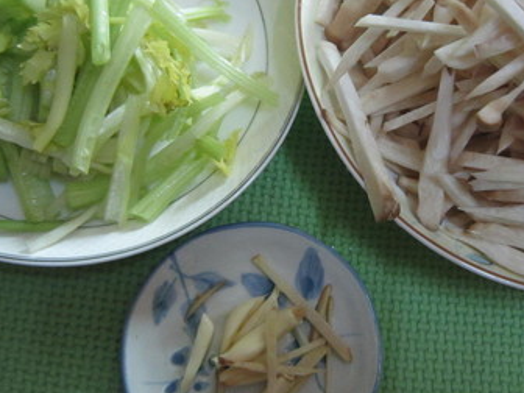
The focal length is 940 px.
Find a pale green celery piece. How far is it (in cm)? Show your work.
Location: (106, 88)
Edges: (74, 169), (141, 8)
Span in pixels = √((141 - 74)² + (169 - 8)²) = 174 px
Actual span ≈ 7.4 cm
Distance from the camera = focal length × actual span / span in pixels = 940 × 7.4 / 174 = 40.0 cm
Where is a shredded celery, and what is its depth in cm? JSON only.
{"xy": [80, 64], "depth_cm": 40.1}
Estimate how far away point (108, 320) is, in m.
0.418
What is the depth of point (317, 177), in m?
0.435
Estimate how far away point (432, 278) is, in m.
0.429
